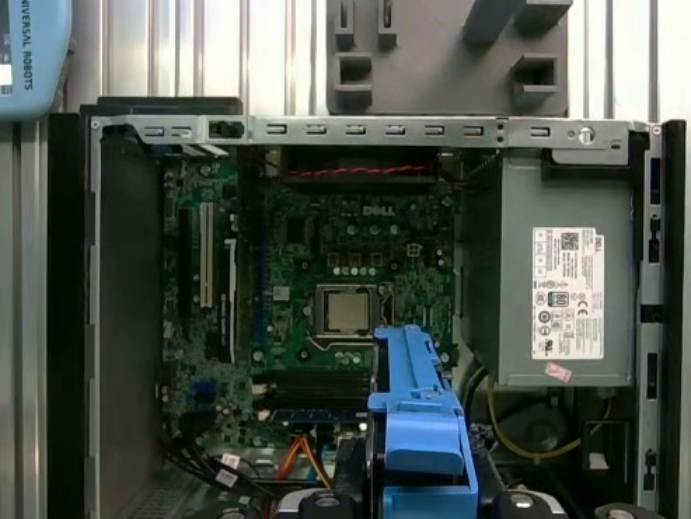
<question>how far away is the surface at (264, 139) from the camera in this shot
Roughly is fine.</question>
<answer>0.31m</answer>
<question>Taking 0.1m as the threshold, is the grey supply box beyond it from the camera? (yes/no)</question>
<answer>yes</answer>
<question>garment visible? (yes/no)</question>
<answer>no</answer>
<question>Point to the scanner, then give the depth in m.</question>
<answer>scanner not visible</answer>
